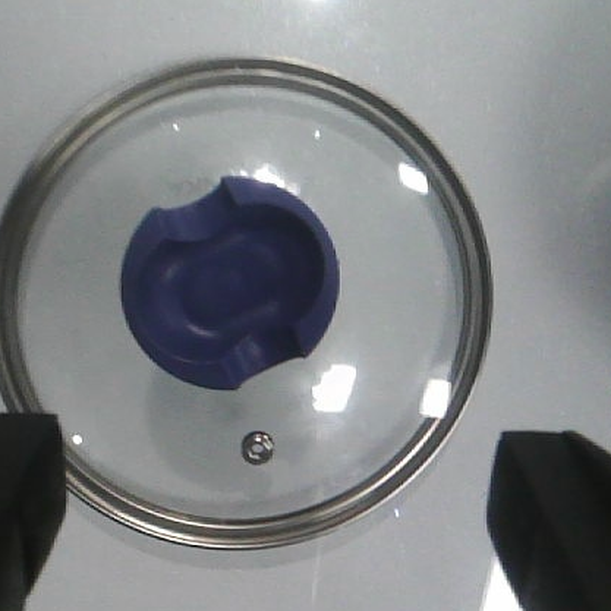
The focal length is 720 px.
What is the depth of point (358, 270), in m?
0.260
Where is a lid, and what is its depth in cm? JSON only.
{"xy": [239, 289], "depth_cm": 21.0}
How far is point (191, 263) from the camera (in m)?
0.208
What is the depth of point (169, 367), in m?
0.200
